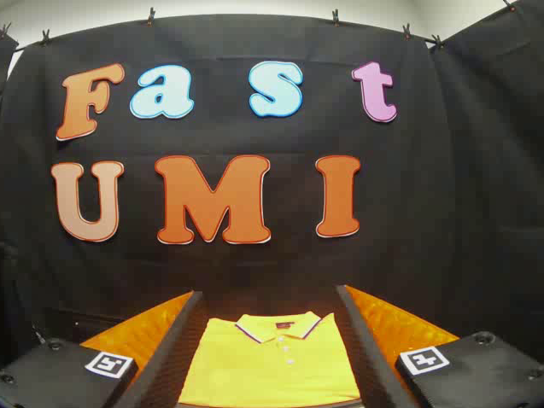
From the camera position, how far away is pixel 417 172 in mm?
1078

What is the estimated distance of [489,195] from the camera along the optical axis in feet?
3.223

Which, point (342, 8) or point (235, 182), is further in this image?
point (342, 8)

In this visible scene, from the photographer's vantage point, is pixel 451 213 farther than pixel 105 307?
Yes

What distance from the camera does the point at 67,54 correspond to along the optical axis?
797mm

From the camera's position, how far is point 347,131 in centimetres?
101.3

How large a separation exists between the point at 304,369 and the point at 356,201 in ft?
2.466

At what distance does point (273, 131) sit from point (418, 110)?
0.734m

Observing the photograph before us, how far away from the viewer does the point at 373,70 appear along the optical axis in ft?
3.454

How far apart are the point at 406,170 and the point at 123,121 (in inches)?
45.69

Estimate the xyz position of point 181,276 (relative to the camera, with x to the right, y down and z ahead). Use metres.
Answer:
(-0.312, 0.295, 0.896)

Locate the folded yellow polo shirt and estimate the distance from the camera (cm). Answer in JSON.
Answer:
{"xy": [271, 366], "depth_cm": 41.5}

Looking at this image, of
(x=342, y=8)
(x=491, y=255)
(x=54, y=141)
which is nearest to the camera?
(x=54, y=141)

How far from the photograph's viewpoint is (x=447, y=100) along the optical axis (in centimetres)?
114.8

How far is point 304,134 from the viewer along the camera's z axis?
0.978 metres

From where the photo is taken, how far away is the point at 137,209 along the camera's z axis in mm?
867

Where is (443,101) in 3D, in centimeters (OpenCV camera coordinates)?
(92.0, -59.7, 115.2)

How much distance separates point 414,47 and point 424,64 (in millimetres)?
133
